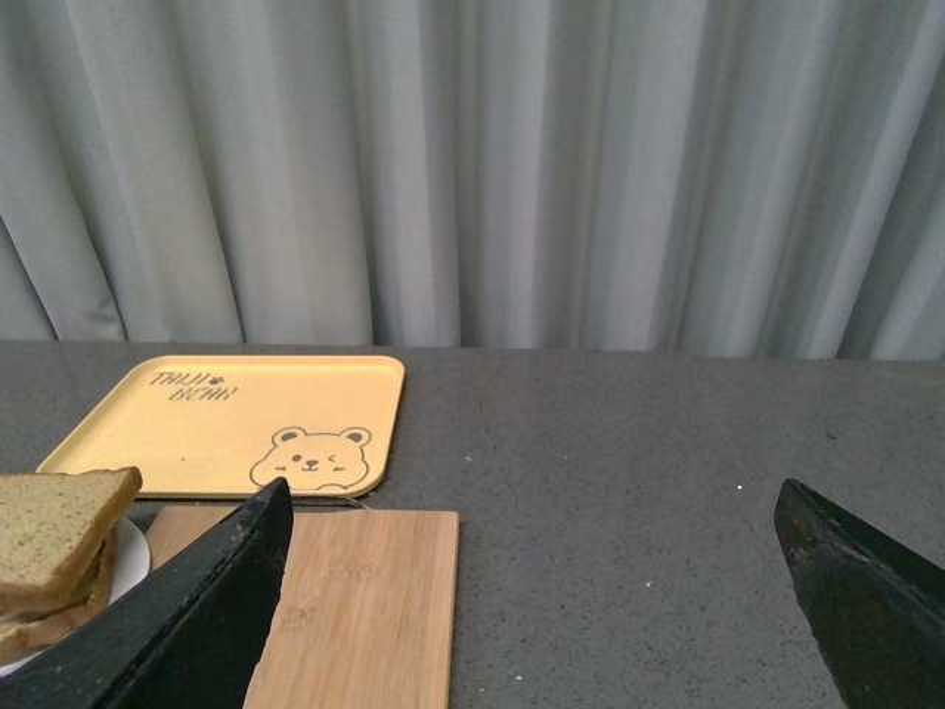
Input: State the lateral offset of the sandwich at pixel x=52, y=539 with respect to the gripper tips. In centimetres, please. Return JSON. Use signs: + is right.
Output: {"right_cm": -27}
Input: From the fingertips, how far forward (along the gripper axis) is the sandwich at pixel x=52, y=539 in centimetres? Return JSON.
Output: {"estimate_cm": 18}
